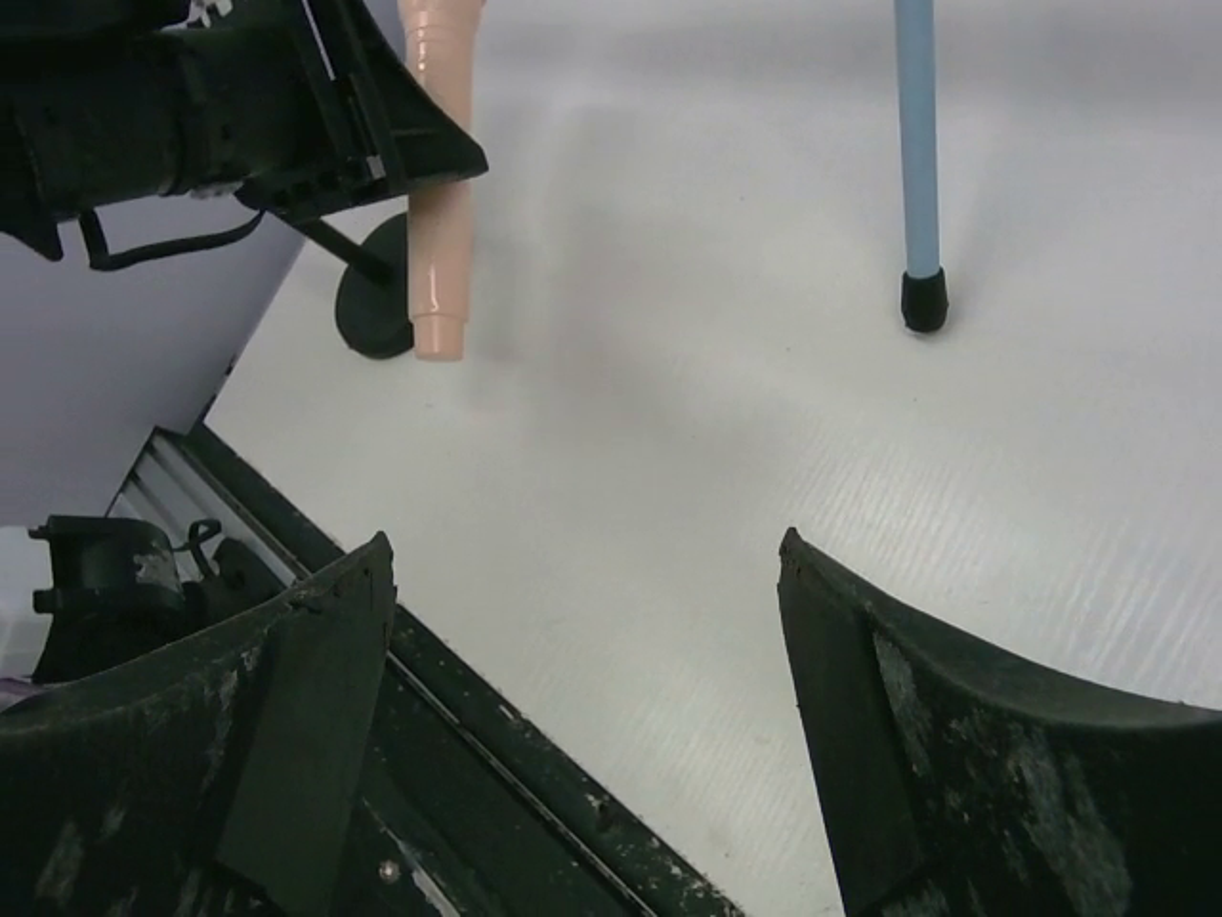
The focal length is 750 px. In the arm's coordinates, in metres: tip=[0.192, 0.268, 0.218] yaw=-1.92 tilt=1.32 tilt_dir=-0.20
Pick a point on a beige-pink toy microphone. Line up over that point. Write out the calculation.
Beige-pink toy microphone: pixel (443, 306)
Spot straight below the gripper: (851, 677)
Gap right in the image ~ -0.157 m
Gap up in the image ~ 0.185 m
Image right, in the arm's axes = (cos(yaw), sin(yaw)) = (cos(-1.92), sin(-1.92)) = (-0.342, -0.940)
Image up, in the arm's axes = (-sin(yaw), cos(yaw)) = (0.940, -0.342)
Move = gap right * image right + gap up * image up = -0.157 * (-0.342, -0.940) + 0.185 * (0.940, -0.342) = (0.228, 0.084) m
New position = tip + move = (0.192, 0.268) + (0.228, 0.084) = (0.420, 0.352) m
Distance to move = sqrt(0.228**2 + 0.084**2) = 0.243 m
Already lined up (within 0.02 m)? 0.243 >= 0.02, so no
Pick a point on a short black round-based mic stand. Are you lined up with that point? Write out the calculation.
Short black round-based mic stand: pixel (371, 300)
Spot straight below the gripper: (851, 677)
Gap right in the image ~ -0.295 m
Gap up in the image ~ 0.281 m
Image right, in the arm's axes = (cos(yaw), sin(yaw)) = (cos(-1.92), sin(-1.92)) = (-0.342, -0.940)
Image up, in the arm's axes = (-sin(yaw), cos(yaw)) = (0.940, -0.342)
Move = gap right * image right + gap up * image up = -0.295 * (-0.342, -0.940) + 0.281 * (0.940, -0.342) = (0.365, 0.181) m
New position = tip + move = (0.192, 0.268) + (0.365, 0.181) = (0.557, 0.449) m
Distance to move = sqrt(0.365**2 + 0.181**2) = 0.407 m
Lined up (within 0.02 m)? 0.407 >= 0.02, so no
